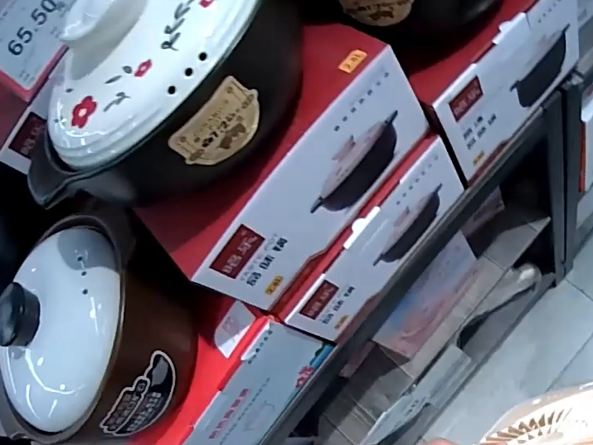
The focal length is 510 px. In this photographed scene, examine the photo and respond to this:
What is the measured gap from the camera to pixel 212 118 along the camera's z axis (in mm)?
317

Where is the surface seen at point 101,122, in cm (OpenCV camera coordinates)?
(-13.1, -6.9, 31.6)

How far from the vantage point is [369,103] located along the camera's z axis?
1.325ft

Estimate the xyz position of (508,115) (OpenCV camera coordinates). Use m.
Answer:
(0.231, -0.129, 0.539)

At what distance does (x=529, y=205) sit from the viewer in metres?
0.898

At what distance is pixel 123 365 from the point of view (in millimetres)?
408

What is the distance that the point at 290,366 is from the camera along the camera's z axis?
550 millimetres

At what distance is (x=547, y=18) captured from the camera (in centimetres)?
47.0

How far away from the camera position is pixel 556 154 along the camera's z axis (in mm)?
700

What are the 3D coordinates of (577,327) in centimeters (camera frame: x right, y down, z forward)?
(76.6, 27.3, 122.6)

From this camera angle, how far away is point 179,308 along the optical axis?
0.489 metres

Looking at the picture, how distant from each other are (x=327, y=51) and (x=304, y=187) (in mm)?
114

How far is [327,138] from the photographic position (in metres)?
0.400
